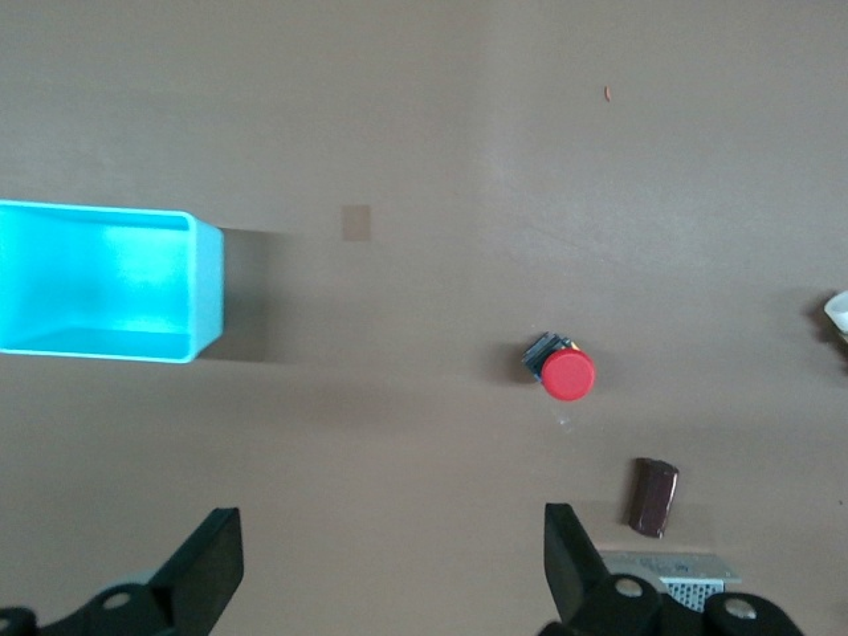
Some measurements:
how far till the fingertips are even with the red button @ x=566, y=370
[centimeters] Something like 21.7cm.
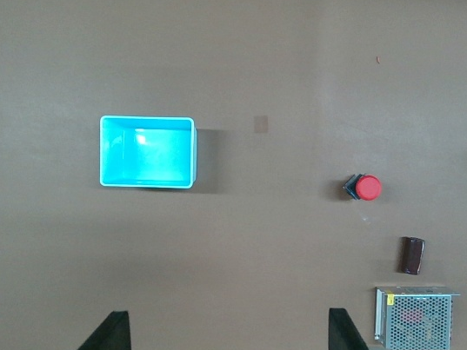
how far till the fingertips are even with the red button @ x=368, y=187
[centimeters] Something like 36.3cm.
